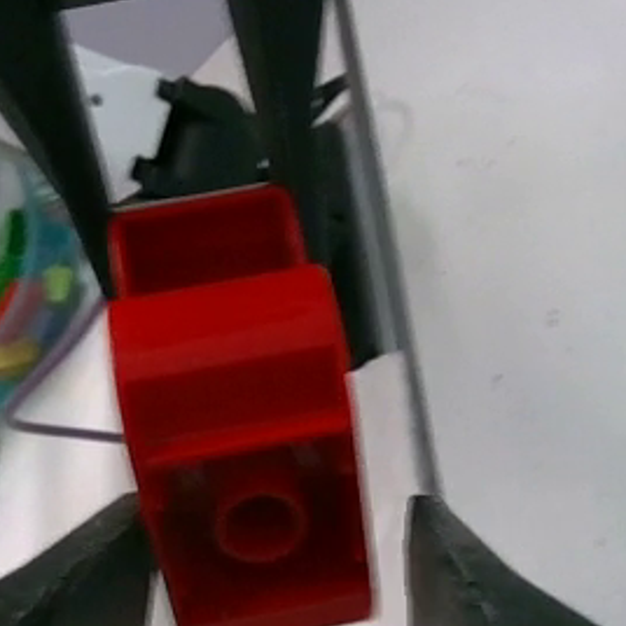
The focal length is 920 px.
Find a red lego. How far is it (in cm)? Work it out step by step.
Location: (225, 323)
Endpoints: (127, 437), (348, 399)
Size in the image = √((348 - 127)² + (437 - 399)²) = 224 px
True size ≈ 3.1 cm
Distance from the camera = focal length × true size / size in the image = 920 × 3.1 / 224 = 12.7 cm
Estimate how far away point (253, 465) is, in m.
0.130
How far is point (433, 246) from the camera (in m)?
0.529
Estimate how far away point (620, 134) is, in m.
0.452
